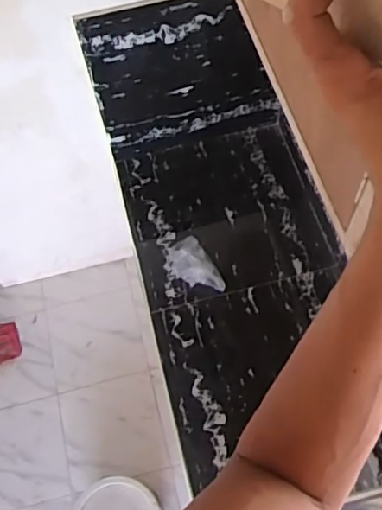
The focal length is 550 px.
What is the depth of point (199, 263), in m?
1.694
